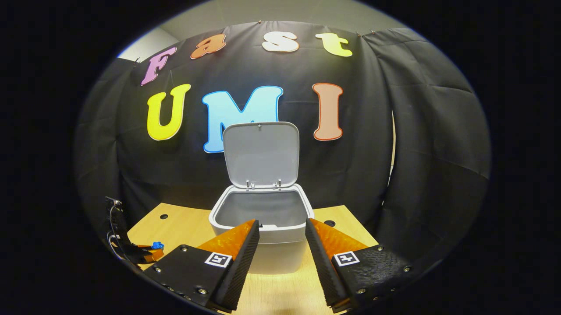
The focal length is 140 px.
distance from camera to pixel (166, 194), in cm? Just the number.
59.3
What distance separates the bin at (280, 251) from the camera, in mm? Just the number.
231
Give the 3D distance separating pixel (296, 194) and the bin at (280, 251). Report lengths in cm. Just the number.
18.4
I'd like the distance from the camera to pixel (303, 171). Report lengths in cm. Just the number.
63.2
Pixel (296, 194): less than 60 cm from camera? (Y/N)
Y
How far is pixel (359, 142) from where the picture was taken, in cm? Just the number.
61.3
